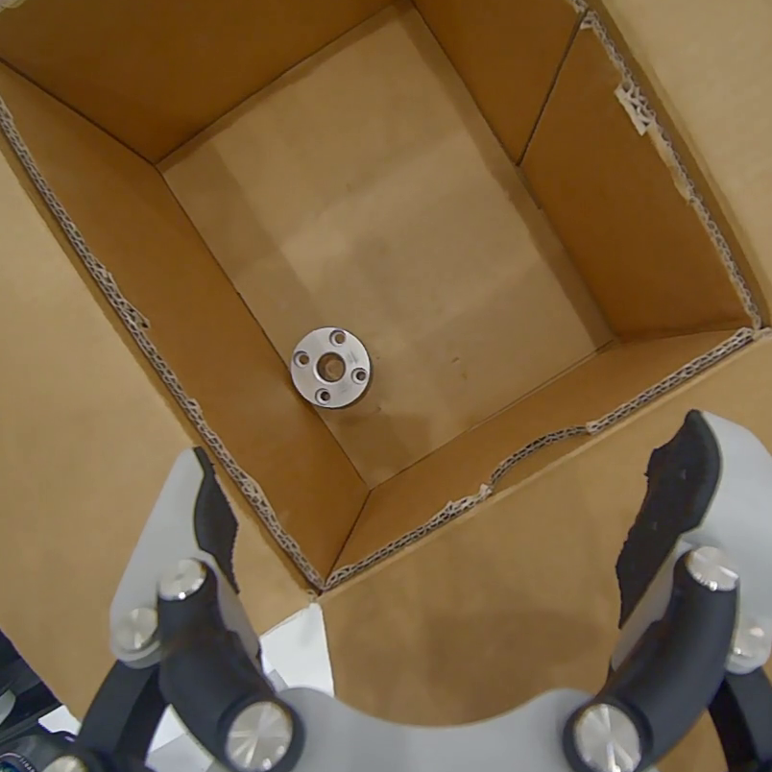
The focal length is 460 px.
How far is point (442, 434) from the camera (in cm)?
34.7
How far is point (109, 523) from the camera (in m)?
0.189
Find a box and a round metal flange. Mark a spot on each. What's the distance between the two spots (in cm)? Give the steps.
Box: at (565, 175), depth ≈ 26.8 cm
Round metal flange: at (329, 365), depth ≈ 32.9 cm
Offset across the image ≈ 18.8 cm
Depth offset = 32.9 − 26.8 = 6.1 cm
Total distance = √(offset across the image² + depth offset²) = √(18.8² + 6.1²) = 19.8 cm
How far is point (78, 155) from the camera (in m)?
0.222
